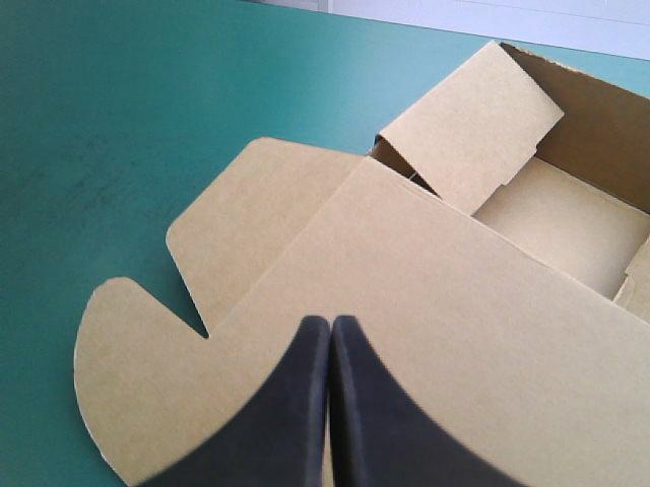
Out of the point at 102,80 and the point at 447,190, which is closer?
the point at 447,190

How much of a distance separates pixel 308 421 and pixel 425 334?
0.875 ft

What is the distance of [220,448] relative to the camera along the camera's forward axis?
0.221ft

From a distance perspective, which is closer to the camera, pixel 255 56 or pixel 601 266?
pixel 601 266

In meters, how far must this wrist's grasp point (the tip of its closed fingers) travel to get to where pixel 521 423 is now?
0.23

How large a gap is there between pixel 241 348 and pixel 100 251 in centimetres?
17.8

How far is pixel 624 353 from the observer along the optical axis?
304 millimetres

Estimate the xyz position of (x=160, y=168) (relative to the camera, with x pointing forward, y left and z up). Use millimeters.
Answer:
(507, 164, 51)

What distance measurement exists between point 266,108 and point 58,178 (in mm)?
226

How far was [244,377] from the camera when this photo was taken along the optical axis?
341 millimetres

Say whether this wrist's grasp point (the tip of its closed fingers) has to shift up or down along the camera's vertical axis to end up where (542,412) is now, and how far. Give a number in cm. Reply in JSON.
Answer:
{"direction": "down", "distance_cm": 8.1}

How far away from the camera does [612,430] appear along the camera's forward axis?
0.29 meters

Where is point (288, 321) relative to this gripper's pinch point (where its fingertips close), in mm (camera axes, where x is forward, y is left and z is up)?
(230, 26, -39)

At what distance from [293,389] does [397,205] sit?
300 millimetres

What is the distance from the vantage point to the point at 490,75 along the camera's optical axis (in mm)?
469

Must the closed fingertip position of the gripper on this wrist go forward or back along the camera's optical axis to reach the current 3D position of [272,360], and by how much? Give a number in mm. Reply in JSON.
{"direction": "forward", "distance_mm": 220}

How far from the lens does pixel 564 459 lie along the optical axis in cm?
28.5

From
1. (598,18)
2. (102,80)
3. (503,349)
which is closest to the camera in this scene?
(503,349)

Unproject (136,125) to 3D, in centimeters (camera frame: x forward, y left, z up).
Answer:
(54.5, 20.2, 10.2)

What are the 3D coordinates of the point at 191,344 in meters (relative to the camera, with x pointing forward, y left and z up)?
(0.358, 0.094, -0.089)

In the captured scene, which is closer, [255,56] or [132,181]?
[132,181]

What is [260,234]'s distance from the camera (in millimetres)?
392

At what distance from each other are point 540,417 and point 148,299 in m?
0.28

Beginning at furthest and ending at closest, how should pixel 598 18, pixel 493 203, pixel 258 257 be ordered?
pixel 598 18 > pixel 493 203 > pixel 258 257

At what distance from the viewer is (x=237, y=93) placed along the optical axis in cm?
58.6

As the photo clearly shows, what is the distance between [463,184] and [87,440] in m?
0.34

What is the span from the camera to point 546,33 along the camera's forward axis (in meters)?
0.69
